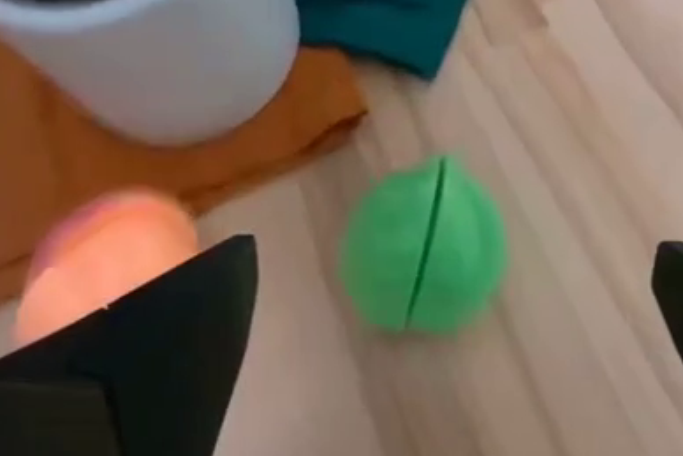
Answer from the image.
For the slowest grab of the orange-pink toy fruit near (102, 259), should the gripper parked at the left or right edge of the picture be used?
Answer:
right
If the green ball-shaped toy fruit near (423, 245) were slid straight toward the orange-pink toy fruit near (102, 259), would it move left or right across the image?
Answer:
left
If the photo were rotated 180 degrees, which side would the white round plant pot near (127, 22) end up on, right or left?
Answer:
right
